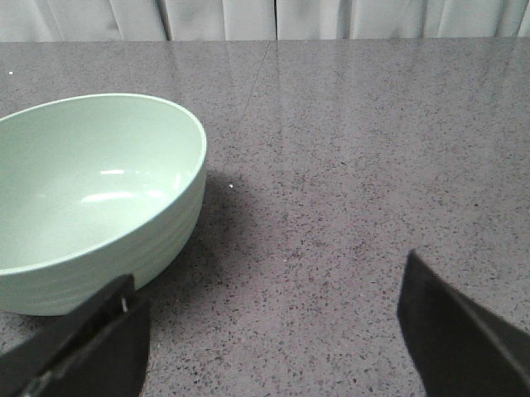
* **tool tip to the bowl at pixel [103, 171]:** 12.0 inches
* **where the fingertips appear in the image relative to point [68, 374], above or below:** above
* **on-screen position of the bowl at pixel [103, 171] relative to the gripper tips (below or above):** above
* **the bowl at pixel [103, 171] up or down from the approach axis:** down
